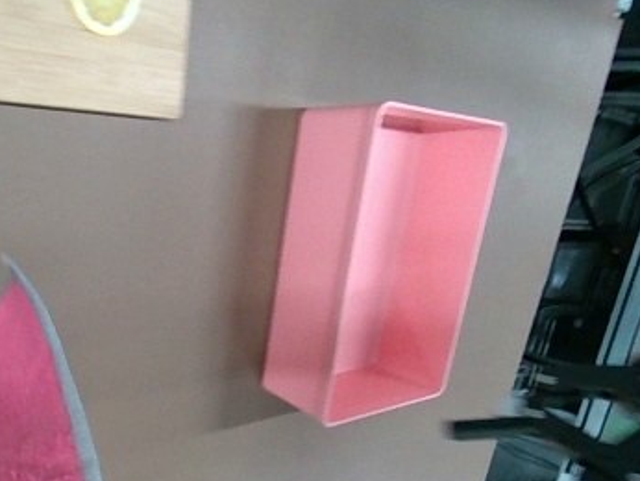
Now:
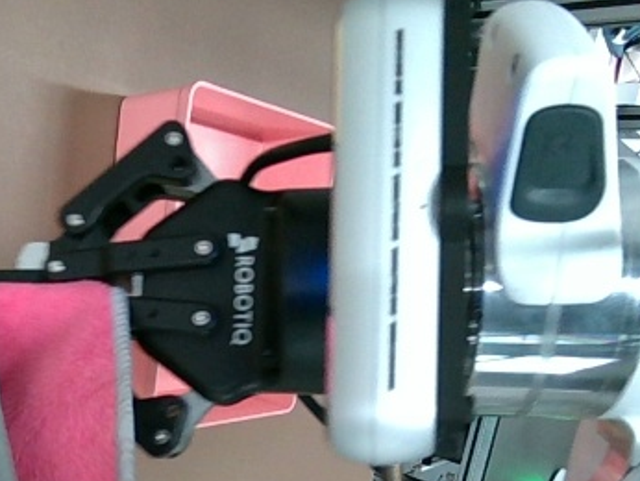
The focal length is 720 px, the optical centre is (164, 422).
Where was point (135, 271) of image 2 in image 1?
moved
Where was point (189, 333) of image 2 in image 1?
moved
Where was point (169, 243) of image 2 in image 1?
moved
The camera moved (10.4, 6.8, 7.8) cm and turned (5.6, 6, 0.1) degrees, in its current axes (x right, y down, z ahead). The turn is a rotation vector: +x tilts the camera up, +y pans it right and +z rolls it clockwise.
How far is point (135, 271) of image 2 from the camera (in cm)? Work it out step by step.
Match in image 1: it moved, so can't triangulate
Estimated depth ~ 25.9 cm
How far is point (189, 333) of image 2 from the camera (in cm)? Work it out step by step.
Match in image 1: it moved, so can't triangulate
Estimated depth ~ 25.6 cm
